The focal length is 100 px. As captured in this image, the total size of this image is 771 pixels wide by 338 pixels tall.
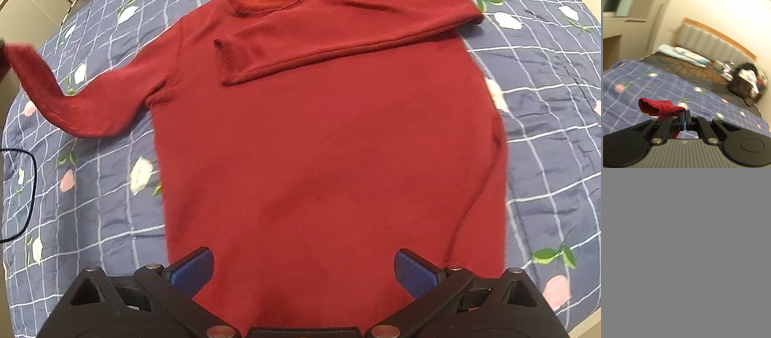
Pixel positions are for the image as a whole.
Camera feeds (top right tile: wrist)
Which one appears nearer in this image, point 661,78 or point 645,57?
point 661,78

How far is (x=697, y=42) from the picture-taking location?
146.2cm

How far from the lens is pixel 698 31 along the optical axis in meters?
1.383

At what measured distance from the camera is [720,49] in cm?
145.2

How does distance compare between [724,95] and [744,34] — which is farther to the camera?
[744,34]

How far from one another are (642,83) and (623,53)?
36.89 inches

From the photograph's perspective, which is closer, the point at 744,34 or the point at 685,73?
the point at 685,73

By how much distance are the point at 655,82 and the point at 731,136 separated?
0.506 m

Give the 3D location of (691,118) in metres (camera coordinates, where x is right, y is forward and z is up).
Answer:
(0.005, 0.106, -0.040)

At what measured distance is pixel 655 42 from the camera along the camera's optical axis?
181.9cm

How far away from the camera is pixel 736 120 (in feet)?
1.799

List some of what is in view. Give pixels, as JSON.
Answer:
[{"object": "cuff", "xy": [653, 107]}]

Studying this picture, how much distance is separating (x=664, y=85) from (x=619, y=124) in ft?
1.075

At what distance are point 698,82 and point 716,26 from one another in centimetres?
129.0

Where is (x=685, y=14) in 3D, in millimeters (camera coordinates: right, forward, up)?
(-22, 1447, 1316)

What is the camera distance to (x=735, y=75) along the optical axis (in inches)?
37.08

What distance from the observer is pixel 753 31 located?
1318mm

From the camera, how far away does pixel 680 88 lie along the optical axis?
1.863 feet
